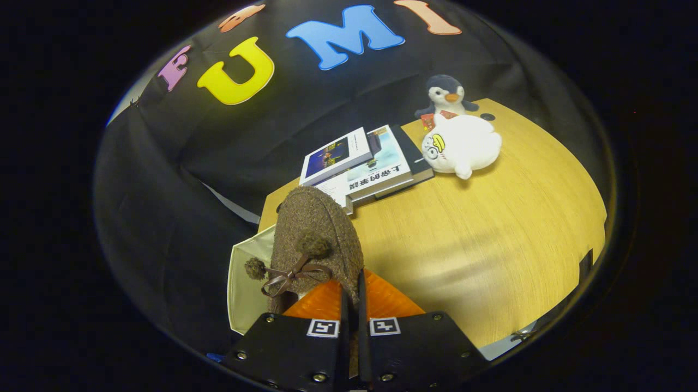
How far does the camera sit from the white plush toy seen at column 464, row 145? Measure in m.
roughly 0.306 metres
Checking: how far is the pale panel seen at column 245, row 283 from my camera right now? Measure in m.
roughly 0.346 metres
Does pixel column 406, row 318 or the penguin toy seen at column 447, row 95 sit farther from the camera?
the penguin toy seen at column 447, row 95
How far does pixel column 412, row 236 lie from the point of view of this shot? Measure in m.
roughly 0.362 metres
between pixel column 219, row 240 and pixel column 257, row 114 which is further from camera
pixel column 219, row 240
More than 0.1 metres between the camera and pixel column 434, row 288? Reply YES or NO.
YES
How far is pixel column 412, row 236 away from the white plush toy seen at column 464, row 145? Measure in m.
roughly 0.251 metres
